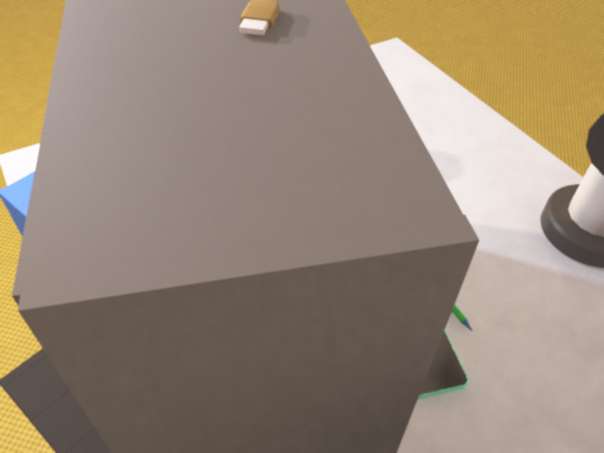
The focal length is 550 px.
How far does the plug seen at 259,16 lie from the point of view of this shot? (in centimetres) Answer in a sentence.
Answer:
In camera coordinates, the plug seen at 259,16 has a depth of 35.8 cm.
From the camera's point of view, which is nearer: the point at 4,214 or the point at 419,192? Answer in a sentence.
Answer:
From the camera's viewpoint, the closer of the point at 4,214 and the point at 419,192 is the point at 419,192.
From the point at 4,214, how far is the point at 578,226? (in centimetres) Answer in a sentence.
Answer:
From the point at 4,214 to the point at 578,226 it is 176.8 cm.
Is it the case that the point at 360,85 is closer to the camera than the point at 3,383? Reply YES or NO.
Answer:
YES.
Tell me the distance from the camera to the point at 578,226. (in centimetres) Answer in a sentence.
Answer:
The depth of the point at 578,226 is 75.1 cm.
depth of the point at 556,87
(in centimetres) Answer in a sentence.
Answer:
The point at 556,87 has a depth from the camera of 241.1 cm.
